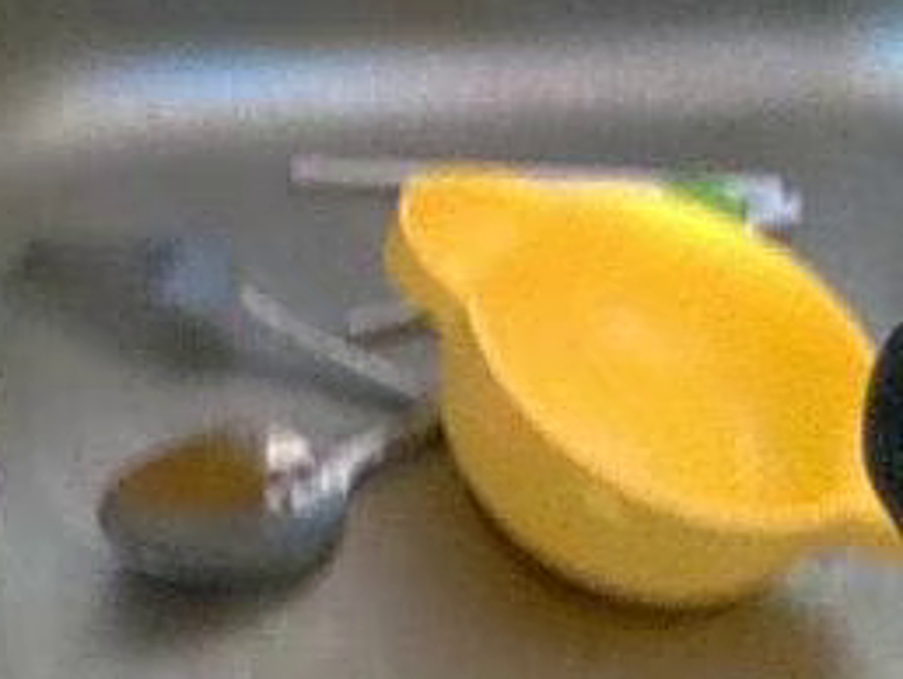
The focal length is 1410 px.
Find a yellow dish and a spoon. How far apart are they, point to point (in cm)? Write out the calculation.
Yellow dish: at (659, 379), depth ≈ 32.9 cm
Spoon: at (229, 509), depth ≈ 31.8 cm
Difference in the image plane ≈ 10.4 cm
Depth difference = 32.9 - 31.8 = 1.1 cm
Total distance = sqrt(difference in the image plane^2 + depth difference^2) = sqrt(10.4^2 + 1.1^2) = 10.5 cm
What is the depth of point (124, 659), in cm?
31.0
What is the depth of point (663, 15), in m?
0.435
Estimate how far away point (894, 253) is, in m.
0.422
